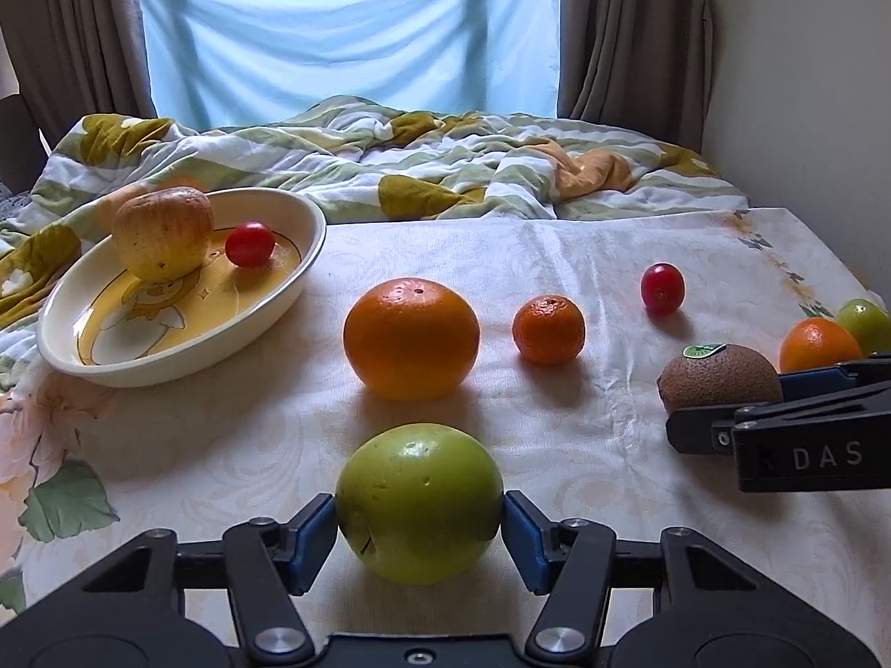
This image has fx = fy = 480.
1. A tight bounding box around the mandarin @ 548,330 must grow to also include the yellow-red apple @ 164,230. Which side edge has to be pushed outward, the left or right one?
Left.
2. If the cherry tomato @ 250,244 were pushed directly away from the centre of the photo, which way would it move in the image, right or left?
Left.
3. To keep a tool well away from the green apple @ 418,501, on which side of the cherry tomato @ 250,244 should it wait, left or right in the image?
Left.
4. Does moving the yellow-red apple @ 164,230 to the image centre require increasing its x-coordinate?
Yes.
5. Does the green apple @ 418,501 miss out on being the more distant of it and the yellow-red apple @ 164,230 from the lens?
Yes.
